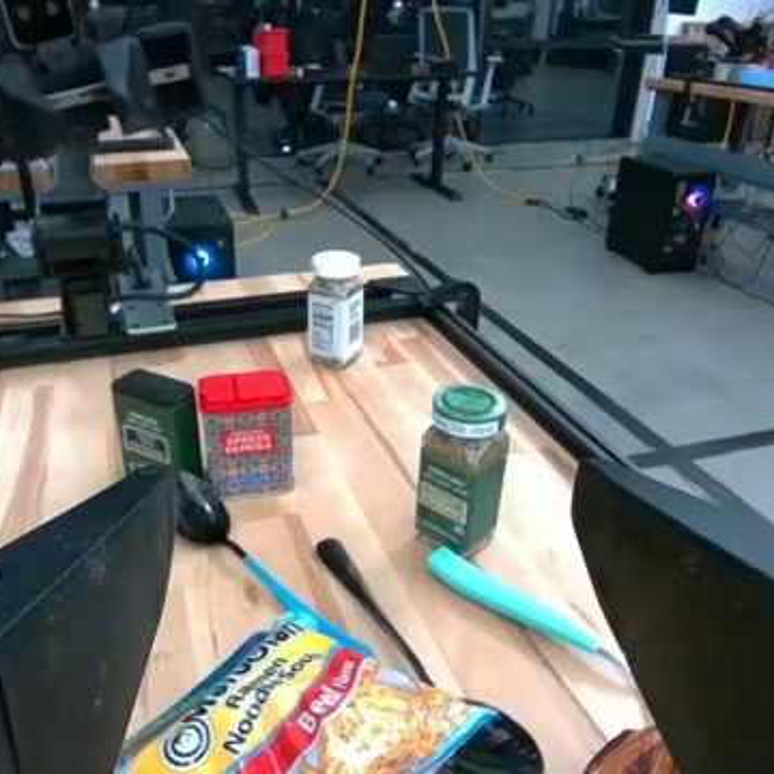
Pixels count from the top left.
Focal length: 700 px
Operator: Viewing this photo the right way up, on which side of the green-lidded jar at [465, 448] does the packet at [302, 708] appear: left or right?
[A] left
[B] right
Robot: [A]
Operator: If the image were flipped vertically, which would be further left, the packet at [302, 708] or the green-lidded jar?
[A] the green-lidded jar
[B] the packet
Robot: [B]
